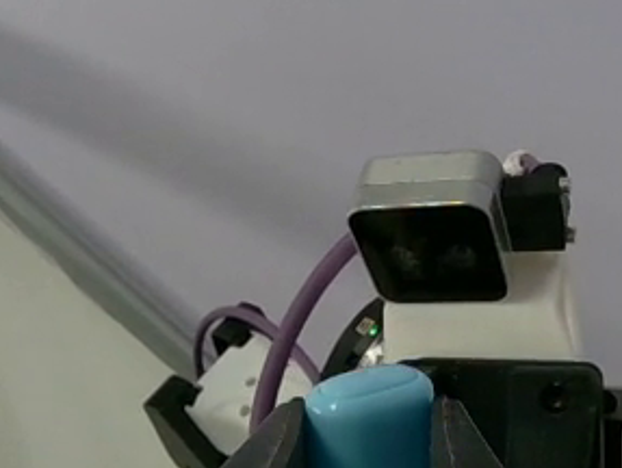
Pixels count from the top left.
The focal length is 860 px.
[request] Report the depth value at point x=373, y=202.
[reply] 23.4 centimeters
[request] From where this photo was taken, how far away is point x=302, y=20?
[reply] 60.6 centimeters
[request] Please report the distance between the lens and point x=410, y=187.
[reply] 23.3 centimeters
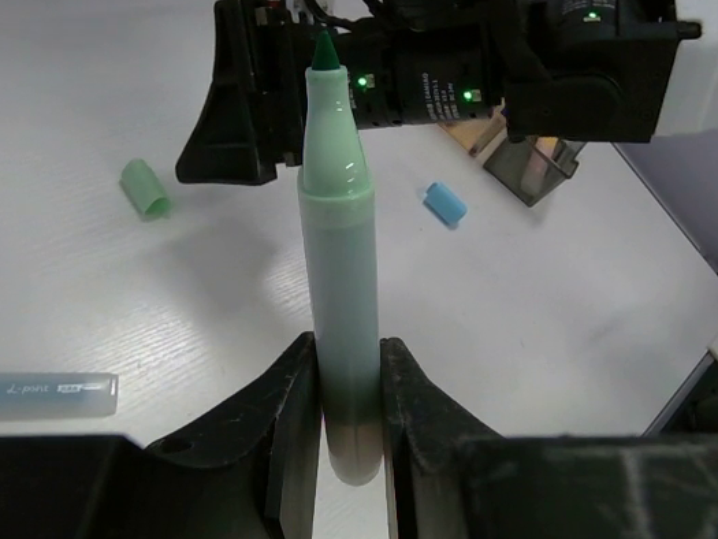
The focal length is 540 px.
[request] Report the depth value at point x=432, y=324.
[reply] 46.7 centimeters
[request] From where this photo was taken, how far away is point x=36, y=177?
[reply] 38.6 centimeters
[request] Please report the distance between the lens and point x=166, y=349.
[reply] 36.6 centimeters
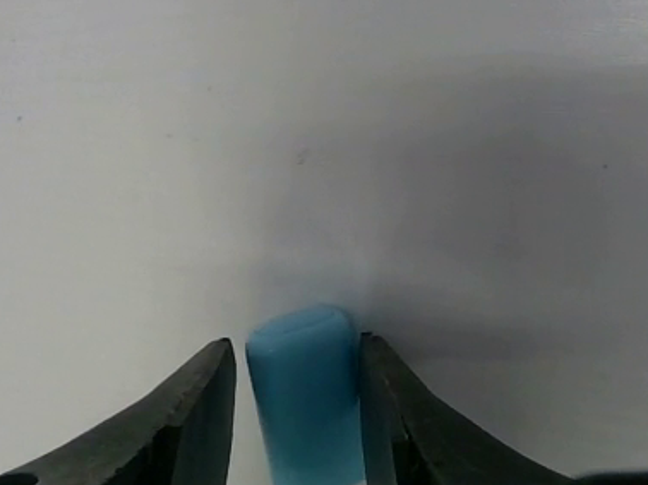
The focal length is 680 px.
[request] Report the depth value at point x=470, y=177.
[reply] 13.1 centimeters
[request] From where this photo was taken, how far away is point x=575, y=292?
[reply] 12.7 centimeters
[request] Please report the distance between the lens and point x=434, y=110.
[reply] 13.1 centimeters
